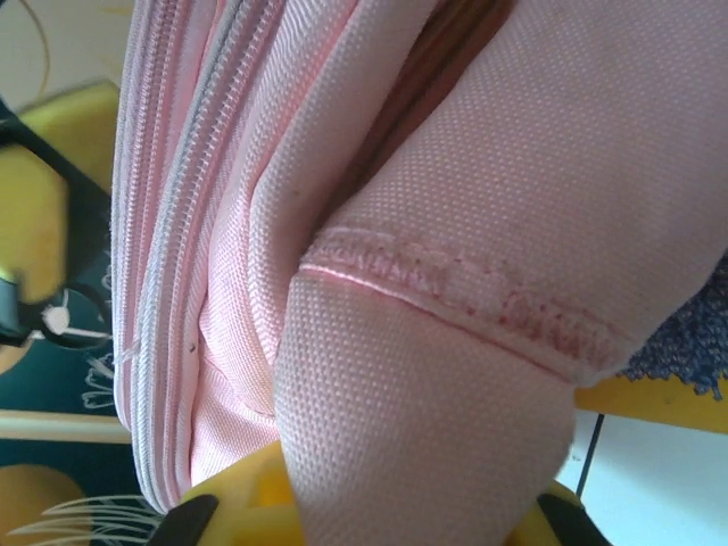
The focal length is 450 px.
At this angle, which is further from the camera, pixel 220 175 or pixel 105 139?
pixel 105 139

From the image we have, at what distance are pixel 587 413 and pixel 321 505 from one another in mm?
238

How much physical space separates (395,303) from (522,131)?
0.105ft

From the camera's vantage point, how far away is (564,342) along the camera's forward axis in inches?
2.51

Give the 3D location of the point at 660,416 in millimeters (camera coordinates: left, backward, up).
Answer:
(-134, -201, -63)

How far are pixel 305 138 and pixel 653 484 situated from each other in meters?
0.233

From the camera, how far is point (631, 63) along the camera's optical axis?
2.64 inches

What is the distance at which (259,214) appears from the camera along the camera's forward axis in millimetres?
77

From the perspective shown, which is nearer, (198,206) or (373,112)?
(373,112)

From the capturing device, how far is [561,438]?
0.207 feet

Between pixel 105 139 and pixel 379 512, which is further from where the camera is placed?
pixel 105 139

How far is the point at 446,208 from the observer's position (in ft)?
0.216

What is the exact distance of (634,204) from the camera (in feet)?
0.222

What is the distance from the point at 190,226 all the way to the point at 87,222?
0.155m

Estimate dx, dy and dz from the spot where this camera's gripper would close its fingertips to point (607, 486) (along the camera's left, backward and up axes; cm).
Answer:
(-12.5, -13.8, -7.4)

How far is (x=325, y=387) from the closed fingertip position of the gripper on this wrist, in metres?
0.037

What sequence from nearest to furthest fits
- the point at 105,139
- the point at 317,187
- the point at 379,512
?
1. the point at 379,512
2. the point at 317,187
3. the point at 105,139

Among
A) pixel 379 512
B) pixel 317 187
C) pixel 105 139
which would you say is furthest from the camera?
pixel 105 139

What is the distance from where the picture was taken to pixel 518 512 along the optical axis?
56 millimetres

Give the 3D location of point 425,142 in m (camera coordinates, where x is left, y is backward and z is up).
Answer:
(-0.010, -0.070, 0.021)

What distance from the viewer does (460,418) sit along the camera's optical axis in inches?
2.36

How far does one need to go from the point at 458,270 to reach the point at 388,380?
0.059ft

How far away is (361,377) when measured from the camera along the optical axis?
0.200ft

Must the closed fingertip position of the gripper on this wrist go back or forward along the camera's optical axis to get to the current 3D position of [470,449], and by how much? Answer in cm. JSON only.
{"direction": "back", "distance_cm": 3.3}

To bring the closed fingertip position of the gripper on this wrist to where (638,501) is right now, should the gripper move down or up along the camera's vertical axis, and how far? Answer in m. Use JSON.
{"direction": "down", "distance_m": 0.073}

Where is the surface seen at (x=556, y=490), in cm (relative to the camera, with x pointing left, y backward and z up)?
(-2.8, -6.3, -3.0)

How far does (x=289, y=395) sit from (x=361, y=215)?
0.029 meters
